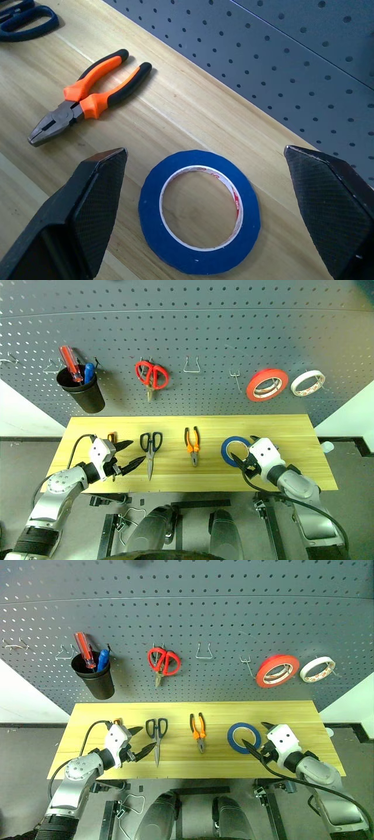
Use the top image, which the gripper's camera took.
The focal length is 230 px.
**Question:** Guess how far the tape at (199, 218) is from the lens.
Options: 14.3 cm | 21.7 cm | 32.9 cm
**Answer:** 21.7 cm

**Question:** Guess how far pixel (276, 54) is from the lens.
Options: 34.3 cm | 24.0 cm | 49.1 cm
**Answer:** 24.0 cm

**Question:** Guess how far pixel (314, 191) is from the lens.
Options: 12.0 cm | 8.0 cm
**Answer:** 8.0 cm

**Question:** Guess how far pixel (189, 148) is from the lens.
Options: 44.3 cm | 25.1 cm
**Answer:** 25.1 cm

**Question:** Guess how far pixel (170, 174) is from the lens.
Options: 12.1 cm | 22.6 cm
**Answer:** 22.6 cm

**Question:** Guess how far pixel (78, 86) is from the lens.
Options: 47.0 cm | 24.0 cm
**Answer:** 24.0 cm

